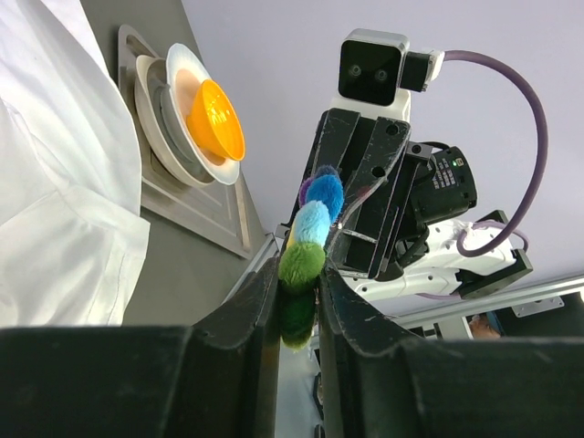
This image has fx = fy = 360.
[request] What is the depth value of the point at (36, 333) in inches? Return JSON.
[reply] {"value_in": 1.4}
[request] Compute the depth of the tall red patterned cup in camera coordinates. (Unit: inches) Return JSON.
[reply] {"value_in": null}
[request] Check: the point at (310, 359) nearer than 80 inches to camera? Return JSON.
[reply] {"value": true}
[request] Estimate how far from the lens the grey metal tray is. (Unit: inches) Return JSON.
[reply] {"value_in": 20.4}
